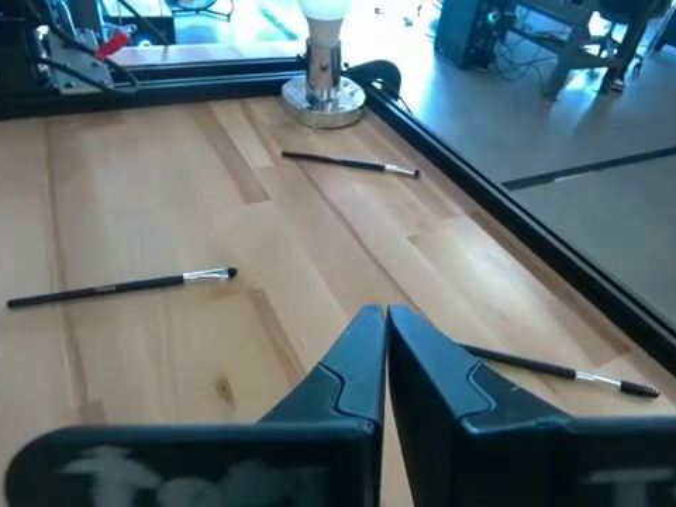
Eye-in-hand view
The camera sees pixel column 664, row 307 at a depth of 63.5 in.
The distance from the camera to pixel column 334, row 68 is 19.8 in.
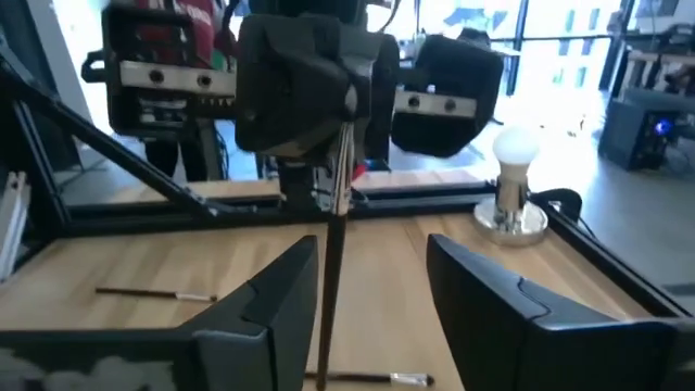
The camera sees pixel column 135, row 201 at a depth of 23.5 in.
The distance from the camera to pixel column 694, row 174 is 101.9 in.
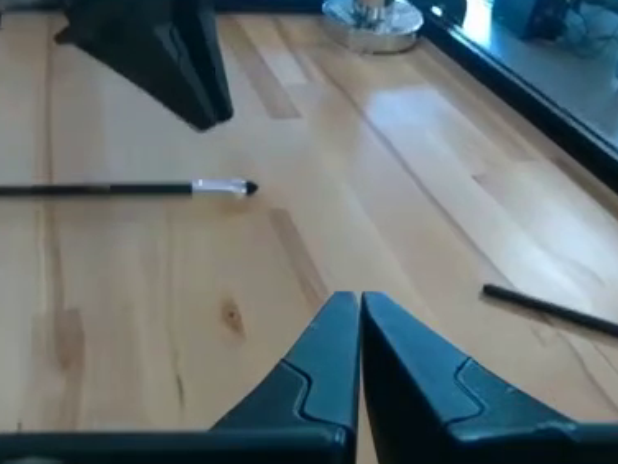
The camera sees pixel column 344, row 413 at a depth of 2.4 in.
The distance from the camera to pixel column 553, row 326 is 10.2 in.
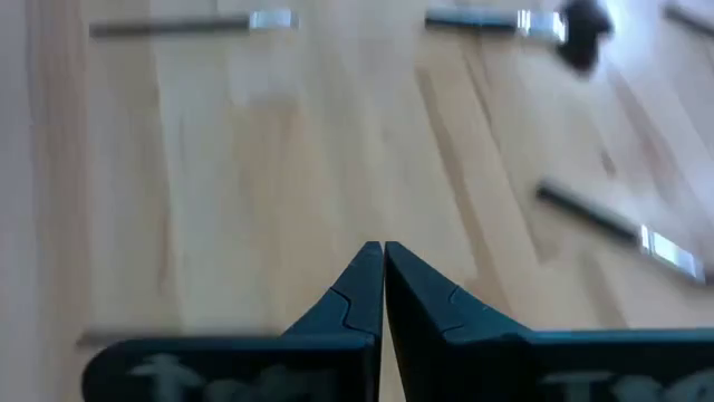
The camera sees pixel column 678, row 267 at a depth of 9.9 in.
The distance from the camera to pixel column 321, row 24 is 10.8 in.
